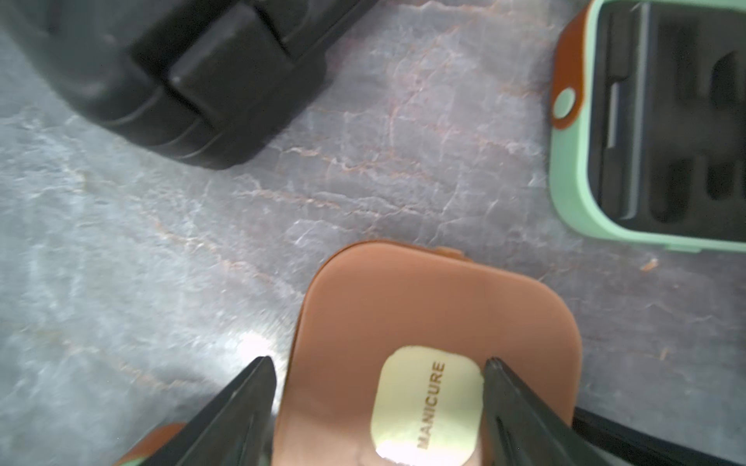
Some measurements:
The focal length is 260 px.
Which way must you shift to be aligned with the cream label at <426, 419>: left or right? Right.
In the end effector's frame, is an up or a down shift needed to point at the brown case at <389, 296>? Up.
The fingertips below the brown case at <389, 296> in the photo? Yes.
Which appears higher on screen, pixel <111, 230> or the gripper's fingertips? Pixel <111, 230>.
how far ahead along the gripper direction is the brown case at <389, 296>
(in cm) 1.3cm.
